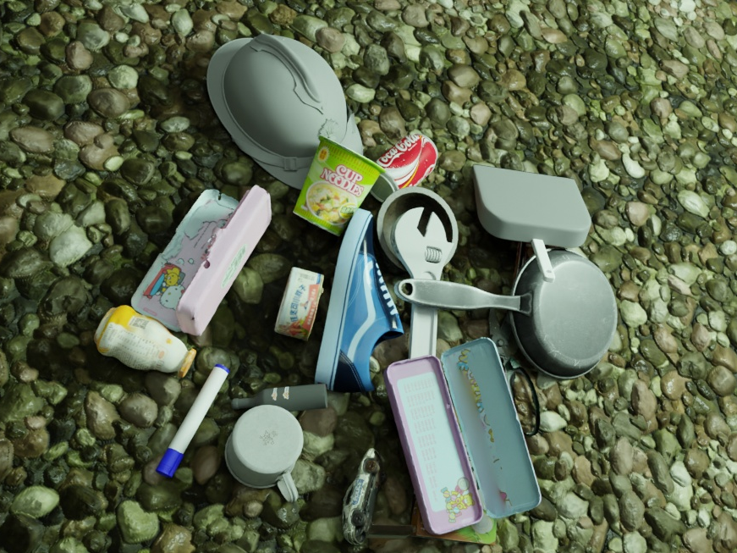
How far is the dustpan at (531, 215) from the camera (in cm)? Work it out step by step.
Edges: (475, 204), (591, 221)
Real span parallel to the image plane: about 16.6 cm
Span in pixels = sqrt((591 - 475)^2 + (221 - 204)^2) = 117 px
Focal length: about 780 px
Distance = focal length * real span / span in pixels = 780 * 16.6 / 117 = 110.7 cm
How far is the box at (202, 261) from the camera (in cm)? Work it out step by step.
Edges: (258, 186), (170, 330)
Real span parallel to the image plane: about 20.9 cm
Span in pixels = sqrt((258 - 170)^2 + (330 - 186)^2) = 169 px
Distance = focal length * real span / span in pixels = 780 * 20.9 / 169 = 96.5 cm
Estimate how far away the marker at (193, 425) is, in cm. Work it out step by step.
Edges: (223, 365), (162, 476)
Real span parallel to the image plane: about 14.7 cm
Span in pixels = sqrt((223 - 162)^2 + (476 - 365)^2) = 127 px
Distance = focal length * real span / span in pixels = 780 * 14.7 / 127 = 90.3 cm
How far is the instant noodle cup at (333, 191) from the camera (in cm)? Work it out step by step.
Edges: (354, 151), (318, 227)
Real span parallel to the image plane: about 11.1 cm
Span in pixels = sqrt((354 - 318)^2 + (227 - 151)^2) = 84 px
Distance = focal length * real span / span in pixels = 780 * 11.1 / 84 = 103.1 cm
